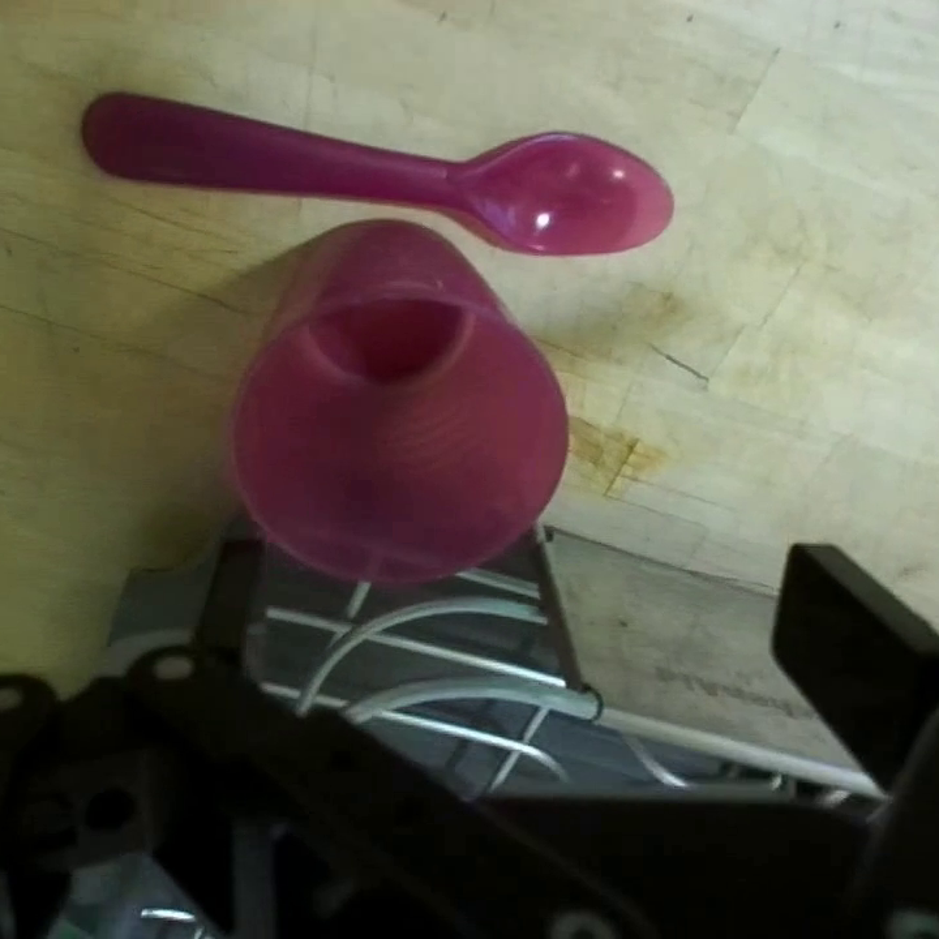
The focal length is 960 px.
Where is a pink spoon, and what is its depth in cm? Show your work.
Position in the image: (330, 162)
Endpoints: (86, 152), (673, 205)
Size in the image = √((673 - 86)² + (205 - 152)²) = 589 px
Physical size ≈ 16.2 cm
Depth = focal length · physical size / size in the image = 960 · 16.2 / 589 = 26.4 cm
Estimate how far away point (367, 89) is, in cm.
25.2
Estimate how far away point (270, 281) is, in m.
0.281
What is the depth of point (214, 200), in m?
0.268
